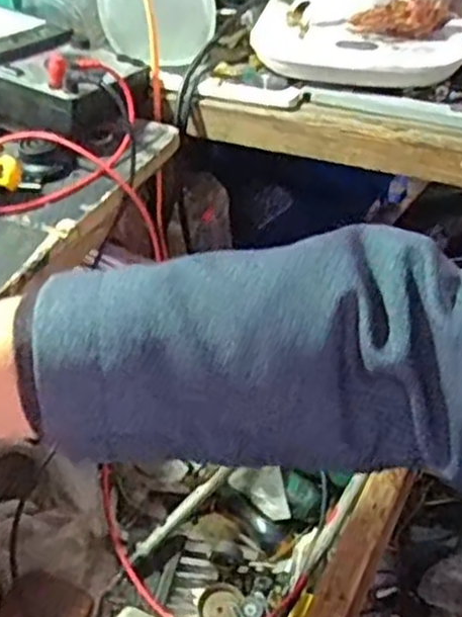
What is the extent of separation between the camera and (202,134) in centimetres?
63.4

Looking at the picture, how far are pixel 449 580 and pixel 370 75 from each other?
59.2 cm

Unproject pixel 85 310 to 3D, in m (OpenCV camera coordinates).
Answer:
(-0.057, 0.000, 0.308)

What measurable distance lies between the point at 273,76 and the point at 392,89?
0.094 m

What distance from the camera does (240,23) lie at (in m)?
0.724

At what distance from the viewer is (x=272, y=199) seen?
96.6cm

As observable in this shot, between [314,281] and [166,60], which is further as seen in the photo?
[166,60]

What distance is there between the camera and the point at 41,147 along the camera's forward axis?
0.555 metres

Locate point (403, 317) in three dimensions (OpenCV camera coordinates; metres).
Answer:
(0.069, 0.003, 0.309)

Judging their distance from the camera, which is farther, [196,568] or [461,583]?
[461,583]

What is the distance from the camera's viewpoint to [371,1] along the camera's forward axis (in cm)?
60.1

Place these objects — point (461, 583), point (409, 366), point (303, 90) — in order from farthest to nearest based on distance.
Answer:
point (461, 583) → point (303, 90) → point (409, 366)

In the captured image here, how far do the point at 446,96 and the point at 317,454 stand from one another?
1.146 ft

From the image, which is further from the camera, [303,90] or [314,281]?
[303,90]

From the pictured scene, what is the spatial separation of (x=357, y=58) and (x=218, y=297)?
0.338 m

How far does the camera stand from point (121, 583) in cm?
53.8

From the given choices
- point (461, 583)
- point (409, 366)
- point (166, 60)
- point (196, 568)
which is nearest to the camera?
point (409, 366)

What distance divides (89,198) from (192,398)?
26.7 cm

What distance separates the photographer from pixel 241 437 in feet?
1.063

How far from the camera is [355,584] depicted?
0.432 m

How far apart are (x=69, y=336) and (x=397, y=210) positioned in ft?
2.379

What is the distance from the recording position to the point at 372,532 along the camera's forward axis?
0.450m

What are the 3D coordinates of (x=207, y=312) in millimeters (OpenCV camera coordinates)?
(-9, 1, 311)
